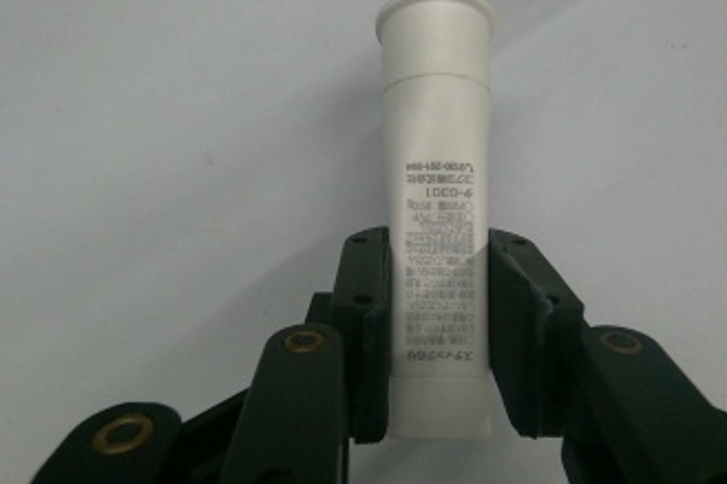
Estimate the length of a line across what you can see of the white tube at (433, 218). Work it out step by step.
True size ≈ 1.9 cm
Opposite edges: (392, 218), (487, 218)
Size in the image = 487 − 392 = 95 px
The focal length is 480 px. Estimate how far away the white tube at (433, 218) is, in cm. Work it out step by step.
Distance from the camera = focal length × true size / size in the image = 480 × 1.9 / 95 = 9.6 cm
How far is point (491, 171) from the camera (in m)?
0.132
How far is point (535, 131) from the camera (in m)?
0.135
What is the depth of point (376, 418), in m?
0.084
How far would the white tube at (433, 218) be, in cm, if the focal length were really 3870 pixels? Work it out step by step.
Distance from the camera = focal length × true size / size in the image = 3870 × 1.9 / 95 = 77.4 cm
